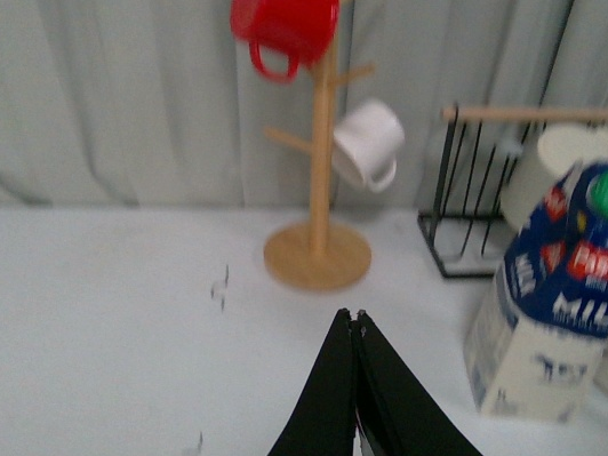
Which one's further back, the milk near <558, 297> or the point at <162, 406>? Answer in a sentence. Between the milk near <558, 297> and the point at <162, 406>, the object deeper in the scene is the point at <162, 406>.
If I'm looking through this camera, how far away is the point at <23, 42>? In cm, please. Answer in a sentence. The estimated depth of the point at <23, 42> from the camera is 46.7 centimeters.
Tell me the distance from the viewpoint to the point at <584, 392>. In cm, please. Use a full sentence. The distance between the camera and the point at <584, 392> comes out to 33.3 centimeters.
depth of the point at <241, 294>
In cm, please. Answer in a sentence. In this image, the depth of the point at <241, 294> is roughly 48.6 centimeters.
